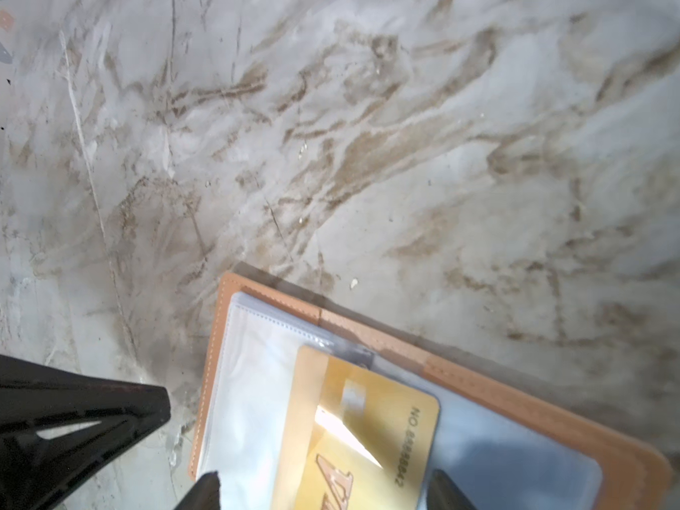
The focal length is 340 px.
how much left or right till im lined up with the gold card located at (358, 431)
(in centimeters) Best guess: 1.1 cm to the right.
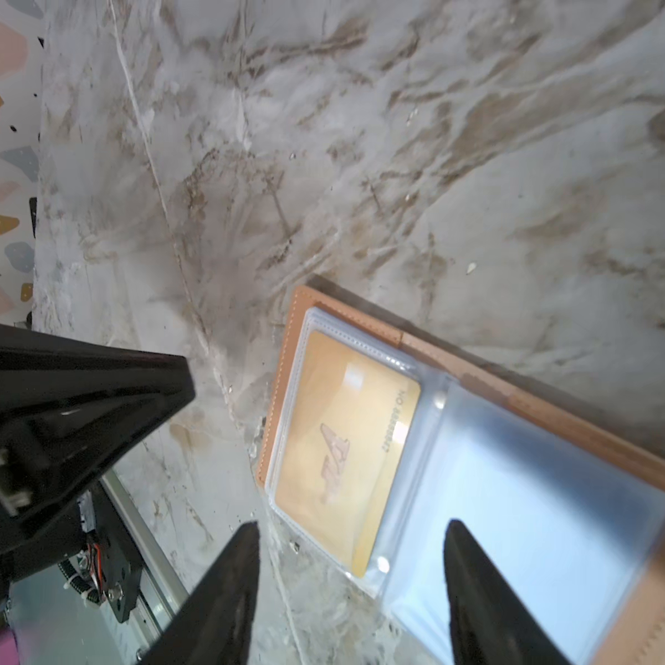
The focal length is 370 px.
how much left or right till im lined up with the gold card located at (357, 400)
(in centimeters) Best guess: 0.1 cm to the right.
